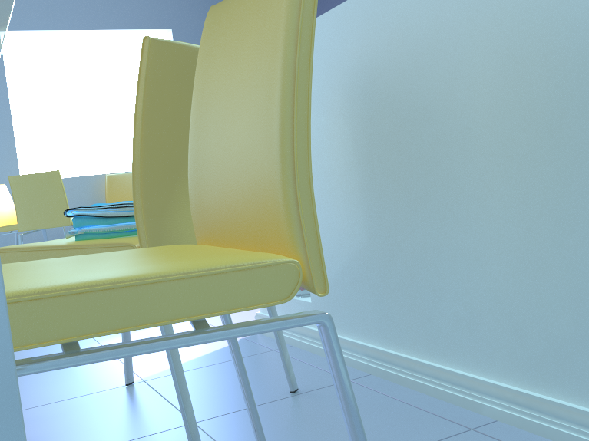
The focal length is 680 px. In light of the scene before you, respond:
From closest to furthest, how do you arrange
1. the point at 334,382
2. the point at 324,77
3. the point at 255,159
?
the point at 334,382
the point at 255,159
the point at 324,77

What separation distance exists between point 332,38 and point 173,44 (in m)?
0.47

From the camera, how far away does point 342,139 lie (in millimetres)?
1501

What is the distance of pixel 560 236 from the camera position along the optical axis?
3.26 ft

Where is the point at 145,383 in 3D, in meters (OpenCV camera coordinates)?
(-0.36, 0.39, 1.64)

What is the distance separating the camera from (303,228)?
0.63 meters

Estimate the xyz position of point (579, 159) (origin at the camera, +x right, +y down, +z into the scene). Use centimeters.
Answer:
(39, -9, 95)

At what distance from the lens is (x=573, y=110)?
3.10ft

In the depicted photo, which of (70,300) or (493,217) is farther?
(493,217)

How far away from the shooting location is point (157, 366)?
5.87 feet

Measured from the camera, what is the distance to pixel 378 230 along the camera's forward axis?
56.0 inches

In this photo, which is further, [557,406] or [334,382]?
[557,406]

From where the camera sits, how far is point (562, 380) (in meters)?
1.03

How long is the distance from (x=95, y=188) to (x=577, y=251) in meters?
5.44

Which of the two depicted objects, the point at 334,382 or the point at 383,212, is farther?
the point at 383,212

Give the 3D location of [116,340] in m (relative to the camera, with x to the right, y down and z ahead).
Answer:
(-0.58, 0.39, 2.20)

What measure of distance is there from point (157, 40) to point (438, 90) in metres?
0.49

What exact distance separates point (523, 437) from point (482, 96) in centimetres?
54

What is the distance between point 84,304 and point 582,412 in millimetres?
764

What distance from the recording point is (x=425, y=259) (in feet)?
4.23

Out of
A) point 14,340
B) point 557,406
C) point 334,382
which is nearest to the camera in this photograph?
point 14,340

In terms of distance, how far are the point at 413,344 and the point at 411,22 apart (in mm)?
621

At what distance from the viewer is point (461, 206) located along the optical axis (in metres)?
1.18
